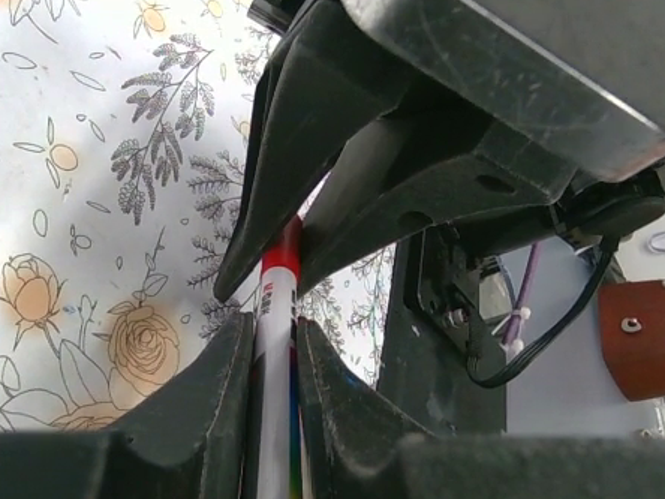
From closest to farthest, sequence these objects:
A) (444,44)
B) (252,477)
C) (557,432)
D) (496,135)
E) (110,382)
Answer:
(444,44)
(252,477)
(496,135)
(110,382)
(557,432)

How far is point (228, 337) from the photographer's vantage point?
12.1 cm

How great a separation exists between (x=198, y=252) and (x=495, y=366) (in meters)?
0.250

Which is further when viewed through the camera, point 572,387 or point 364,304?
point 572,387

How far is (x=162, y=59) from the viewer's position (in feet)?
0.762

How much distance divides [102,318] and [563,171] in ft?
0.423

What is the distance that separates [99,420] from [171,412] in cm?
8.8

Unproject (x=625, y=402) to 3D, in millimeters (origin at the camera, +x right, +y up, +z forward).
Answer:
(310, -163, 647)

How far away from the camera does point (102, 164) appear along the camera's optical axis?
189mm

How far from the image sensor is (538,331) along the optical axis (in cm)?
49.1

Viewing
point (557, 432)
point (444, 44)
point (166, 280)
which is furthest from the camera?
point (557, 432)

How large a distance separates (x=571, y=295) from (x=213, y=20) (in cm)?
48.1

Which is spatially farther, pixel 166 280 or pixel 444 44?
pixel 166 280

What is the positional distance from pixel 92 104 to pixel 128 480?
0.183 meters

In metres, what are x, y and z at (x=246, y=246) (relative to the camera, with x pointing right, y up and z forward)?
(-0.026, 0.001, 0.174)

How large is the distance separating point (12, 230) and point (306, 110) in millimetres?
92

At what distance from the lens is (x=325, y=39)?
0.102 meters

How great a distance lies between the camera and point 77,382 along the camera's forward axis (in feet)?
0.510

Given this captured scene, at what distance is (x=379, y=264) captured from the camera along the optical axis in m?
0.316

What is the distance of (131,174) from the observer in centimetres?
19.7

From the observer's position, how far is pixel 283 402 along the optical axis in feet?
0.355

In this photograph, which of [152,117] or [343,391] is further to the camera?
[152,117]

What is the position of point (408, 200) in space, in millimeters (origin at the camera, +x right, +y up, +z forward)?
(18, 12, 144)
